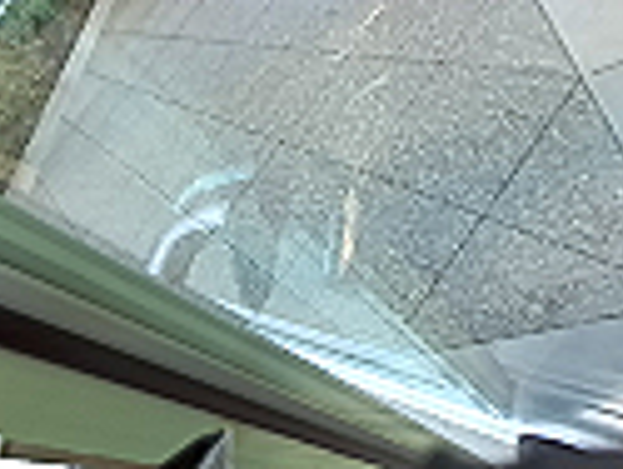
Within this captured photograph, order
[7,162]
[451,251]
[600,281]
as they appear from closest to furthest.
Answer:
[7,162] < [600,281] < [451,251]

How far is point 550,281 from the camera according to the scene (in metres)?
1.016

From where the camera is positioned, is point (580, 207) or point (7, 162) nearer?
point (7, 162)

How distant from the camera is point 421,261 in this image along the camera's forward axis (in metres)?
1.158

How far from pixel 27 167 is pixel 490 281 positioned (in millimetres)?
1017

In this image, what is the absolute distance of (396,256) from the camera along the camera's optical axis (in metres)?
1.169

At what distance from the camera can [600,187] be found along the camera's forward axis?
3.291ft

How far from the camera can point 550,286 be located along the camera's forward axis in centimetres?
101.5

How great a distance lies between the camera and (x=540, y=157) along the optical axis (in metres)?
1.068

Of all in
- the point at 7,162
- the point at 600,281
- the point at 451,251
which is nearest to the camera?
the point at 7,162

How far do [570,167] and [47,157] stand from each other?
1.073 metres

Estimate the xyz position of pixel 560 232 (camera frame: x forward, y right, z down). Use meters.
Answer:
(1.017, 0.565, -0.006)

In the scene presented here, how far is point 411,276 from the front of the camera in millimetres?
1160

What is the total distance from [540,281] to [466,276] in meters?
0.165

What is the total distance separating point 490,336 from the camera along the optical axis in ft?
3.583

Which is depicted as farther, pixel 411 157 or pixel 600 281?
pixel 411 157

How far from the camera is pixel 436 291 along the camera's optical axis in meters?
1.143

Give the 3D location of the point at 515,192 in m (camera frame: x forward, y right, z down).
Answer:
(1.080, 0.492, -0.103)

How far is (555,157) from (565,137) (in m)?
0.053

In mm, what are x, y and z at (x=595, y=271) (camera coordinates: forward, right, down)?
(971, 616, 81)

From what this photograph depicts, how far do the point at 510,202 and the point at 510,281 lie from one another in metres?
0.192

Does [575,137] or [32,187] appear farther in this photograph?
[575,137]

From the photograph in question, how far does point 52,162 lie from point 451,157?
3.268ft
